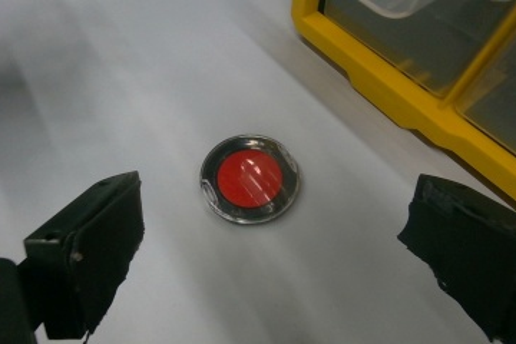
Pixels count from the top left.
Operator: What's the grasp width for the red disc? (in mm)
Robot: 39 mm
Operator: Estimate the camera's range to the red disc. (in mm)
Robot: 197 mm
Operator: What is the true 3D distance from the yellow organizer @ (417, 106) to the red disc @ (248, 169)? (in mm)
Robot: 113 mm
